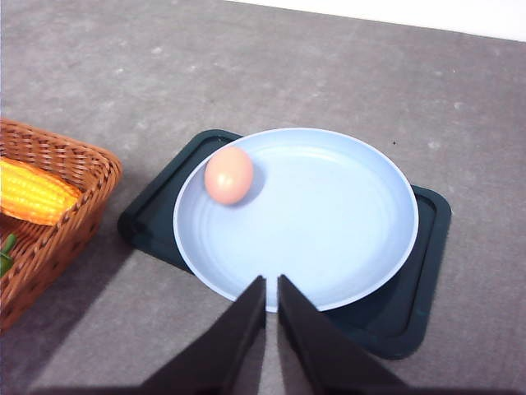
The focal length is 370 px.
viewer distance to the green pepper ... 27.9 cm.
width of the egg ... 4.1 cm.
